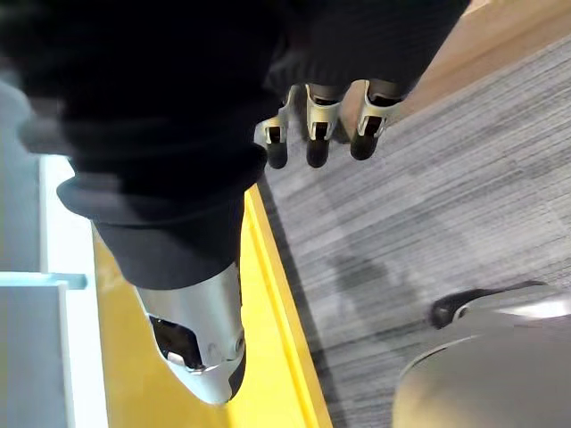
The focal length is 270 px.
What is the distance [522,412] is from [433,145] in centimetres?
55.5

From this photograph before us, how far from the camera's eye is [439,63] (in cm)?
49.8

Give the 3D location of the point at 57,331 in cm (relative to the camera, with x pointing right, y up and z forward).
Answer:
(-66.2, -32.6, 81.5)

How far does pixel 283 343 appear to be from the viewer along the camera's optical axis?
1.369ft

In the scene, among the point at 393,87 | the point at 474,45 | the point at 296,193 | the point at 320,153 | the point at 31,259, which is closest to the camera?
the point at 393,87

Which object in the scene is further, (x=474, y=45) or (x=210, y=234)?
(x=474, y=45)

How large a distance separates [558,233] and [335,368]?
0.47 m

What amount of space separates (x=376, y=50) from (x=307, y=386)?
43.3 cm

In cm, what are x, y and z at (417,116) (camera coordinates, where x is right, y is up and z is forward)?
(30.1, 23.2, 59.2)

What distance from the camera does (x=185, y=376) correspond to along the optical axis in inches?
3.32

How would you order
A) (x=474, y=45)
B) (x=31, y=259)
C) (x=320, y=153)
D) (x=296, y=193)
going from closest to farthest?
(x=320, y=153) → (x=474, y=45) → (x=296, y=193) → (x=31, y=259)

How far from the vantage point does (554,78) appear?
492mm

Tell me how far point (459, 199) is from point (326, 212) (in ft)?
0.86

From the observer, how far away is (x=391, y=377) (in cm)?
51.7

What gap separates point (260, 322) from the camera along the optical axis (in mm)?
439

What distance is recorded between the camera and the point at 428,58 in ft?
0.25

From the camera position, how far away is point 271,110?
0.203 feet

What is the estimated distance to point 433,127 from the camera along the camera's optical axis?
0.57m

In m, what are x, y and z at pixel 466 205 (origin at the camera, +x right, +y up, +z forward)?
(0.357, 0.033, 0.518)

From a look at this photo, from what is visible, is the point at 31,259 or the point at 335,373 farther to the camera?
the point at 31,259

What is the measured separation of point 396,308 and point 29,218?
1.10 meters

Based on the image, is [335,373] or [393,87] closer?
[393,87]

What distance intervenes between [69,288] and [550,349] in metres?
1.12
